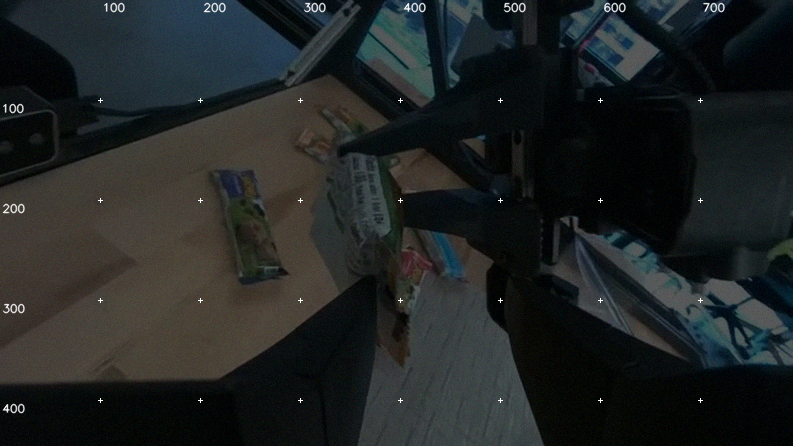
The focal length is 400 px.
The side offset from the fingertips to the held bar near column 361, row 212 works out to 2.4 cm left.
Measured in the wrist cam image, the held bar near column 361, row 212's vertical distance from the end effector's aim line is 1.4 cm up.
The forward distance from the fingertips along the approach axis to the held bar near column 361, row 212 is 2.4 cm.
